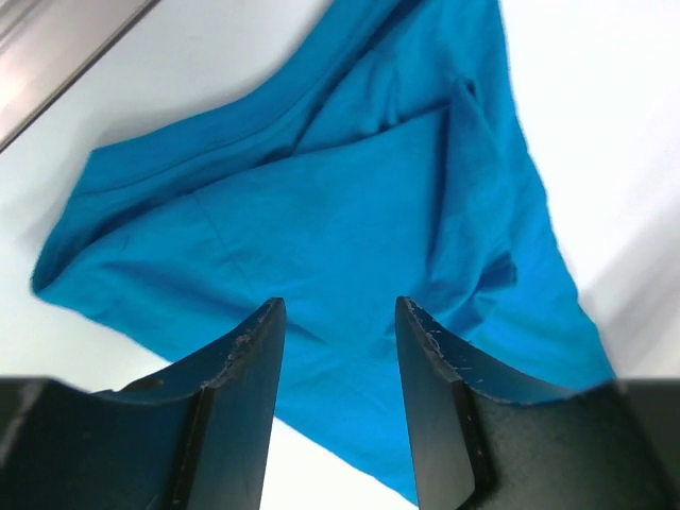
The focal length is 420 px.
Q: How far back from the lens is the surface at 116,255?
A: around 16.7 centimeters
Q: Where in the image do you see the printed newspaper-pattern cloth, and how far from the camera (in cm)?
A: printed newspaper-pattern cloth not found
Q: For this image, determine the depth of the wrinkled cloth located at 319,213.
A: around 20.5 centimeters
